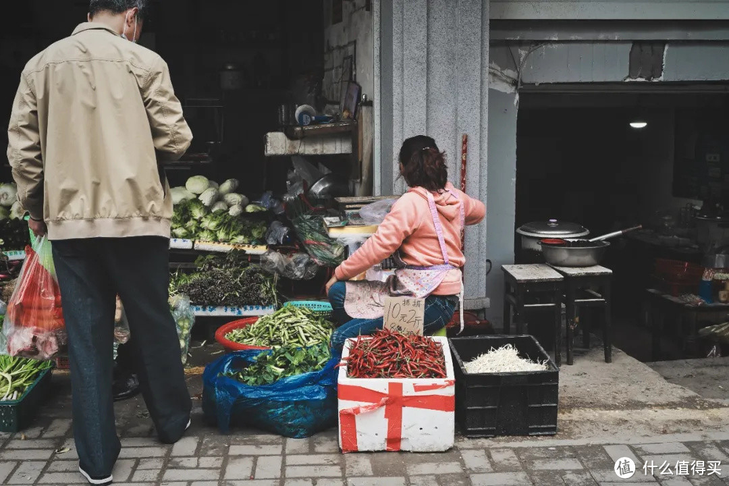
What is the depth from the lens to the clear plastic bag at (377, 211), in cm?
554.7
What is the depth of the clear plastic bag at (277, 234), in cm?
742.6
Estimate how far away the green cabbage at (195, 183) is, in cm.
801.6
